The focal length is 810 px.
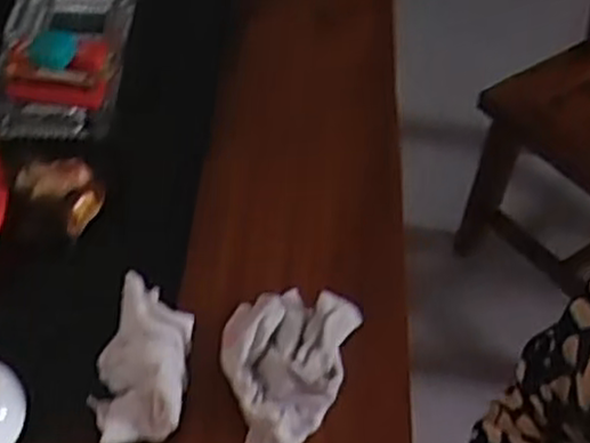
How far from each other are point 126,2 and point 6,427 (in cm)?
49.1

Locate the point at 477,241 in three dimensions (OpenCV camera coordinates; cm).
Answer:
(34.3, 3.8, 152.6)

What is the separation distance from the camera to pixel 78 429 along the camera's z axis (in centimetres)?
73.6

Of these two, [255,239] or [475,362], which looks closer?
[255,239]

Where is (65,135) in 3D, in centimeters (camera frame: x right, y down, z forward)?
(-21.8, -8.2, 77.4)

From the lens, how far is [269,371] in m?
0.585

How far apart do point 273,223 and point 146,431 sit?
286 millimetres

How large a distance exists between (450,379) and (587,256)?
33.7 centimetres

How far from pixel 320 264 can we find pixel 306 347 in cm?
23.8

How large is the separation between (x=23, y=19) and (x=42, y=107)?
7.16 inches

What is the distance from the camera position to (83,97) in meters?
0.770

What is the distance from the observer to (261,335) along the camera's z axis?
0.600m

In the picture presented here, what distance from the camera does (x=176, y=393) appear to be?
56.6cm

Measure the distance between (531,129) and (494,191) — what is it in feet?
0.424

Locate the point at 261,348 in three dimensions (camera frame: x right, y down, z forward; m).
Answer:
(-0.025, 0.095, 0.607)

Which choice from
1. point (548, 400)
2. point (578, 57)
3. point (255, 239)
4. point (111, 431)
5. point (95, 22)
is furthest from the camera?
point (578, 57)

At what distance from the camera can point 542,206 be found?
1795 mm

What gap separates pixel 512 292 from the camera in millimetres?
1502

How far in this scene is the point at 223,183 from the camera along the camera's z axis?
0.784 meters

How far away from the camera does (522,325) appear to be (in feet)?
4.899

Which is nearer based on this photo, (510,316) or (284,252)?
(284,252)

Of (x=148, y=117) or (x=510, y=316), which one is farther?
(x=510, y=316)

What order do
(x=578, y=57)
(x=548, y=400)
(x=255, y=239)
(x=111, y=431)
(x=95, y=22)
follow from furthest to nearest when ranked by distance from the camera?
(x=578, y=57), (x=95, y=22), (x=255, y=239), (x=111, y=431), (x=548, y=400)
